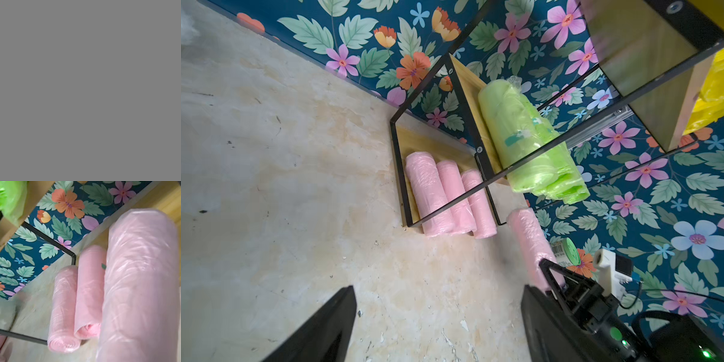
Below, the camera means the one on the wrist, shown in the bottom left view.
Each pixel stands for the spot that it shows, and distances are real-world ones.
Between the spot at pixel (x=75, y=349) and the spot at pixel (x=0, y=237), the distance is 7.7 inches.
The distance from the camera to the spot at pixel (x=7, y=302) is 24.1 inches.
Relative to the camera, the spot at pixel (x=83, y=198) sits at a depth of 17.8 inches.
In this image, the depth of the spot at pixel (x=46, y=260) is roughly 25.5 inches.
Measured point to point, the spot at pixel (x=67, y=316) and the spot at pixel (x=46, y=260) are 15.5 inches apart.
Along the camera's viewing axis, the spot at pixel (x=75, y=349) is 11.4 inches out.
Relative to the camera, the spot at pixel (x=67, y=316) sits at a depth of 11.0 inches.
